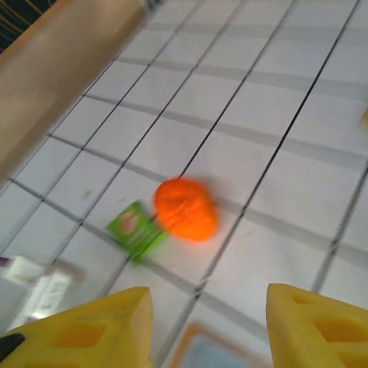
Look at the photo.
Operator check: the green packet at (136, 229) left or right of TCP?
I'm going with left.
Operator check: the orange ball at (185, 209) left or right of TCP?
I'm going with left.
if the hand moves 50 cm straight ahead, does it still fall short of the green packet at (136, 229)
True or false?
false
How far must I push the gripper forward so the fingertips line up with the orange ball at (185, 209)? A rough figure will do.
20 cm more.
